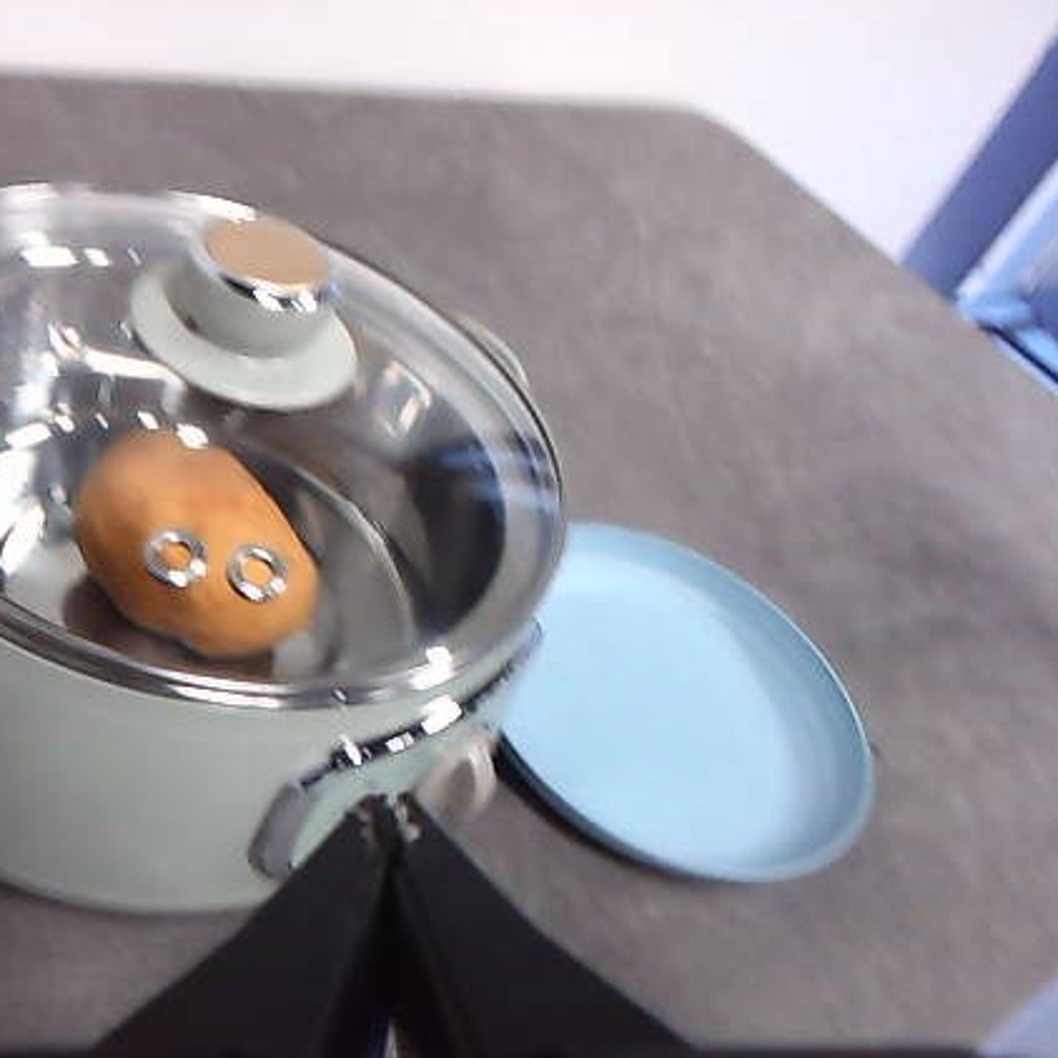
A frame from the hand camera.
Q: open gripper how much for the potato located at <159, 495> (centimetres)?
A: 6.5 cm
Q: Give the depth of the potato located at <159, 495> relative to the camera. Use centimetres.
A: 38.5 cm
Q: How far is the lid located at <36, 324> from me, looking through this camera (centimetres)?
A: 41.3 cm
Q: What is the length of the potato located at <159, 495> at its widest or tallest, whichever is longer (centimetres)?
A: 9.3 cm
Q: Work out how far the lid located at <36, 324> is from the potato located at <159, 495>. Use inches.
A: 3.4 in
